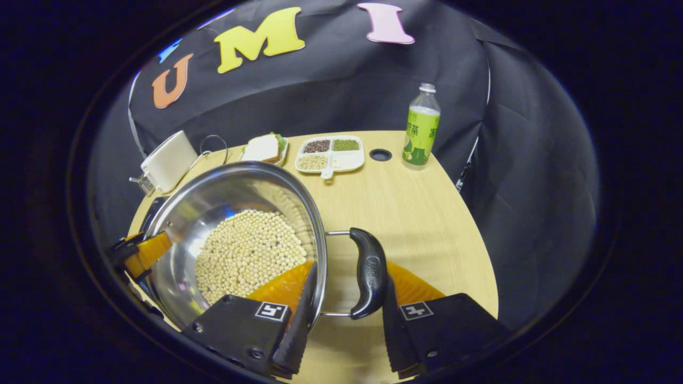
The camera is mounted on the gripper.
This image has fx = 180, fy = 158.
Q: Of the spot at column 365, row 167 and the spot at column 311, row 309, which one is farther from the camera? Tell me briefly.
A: I'd go with the spot at column 365, row 167.
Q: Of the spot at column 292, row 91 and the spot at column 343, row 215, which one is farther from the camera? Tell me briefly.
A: I'd go with the spot at column 292, row 91.
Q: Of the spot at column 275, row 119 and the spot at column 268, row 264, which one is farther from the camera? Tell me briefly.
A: I'd go with the spot at column 275, row 119.
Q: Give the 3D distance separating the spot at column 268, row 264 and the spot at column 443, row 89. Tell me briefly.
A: Approximately 30.7 inches.
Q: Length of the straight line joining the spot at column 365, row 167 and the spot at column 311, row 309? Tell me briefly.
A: Somewhere around 13.4 inches.
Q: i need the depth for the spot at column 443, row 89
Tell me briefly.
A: I'd estimate 17.7 inches.
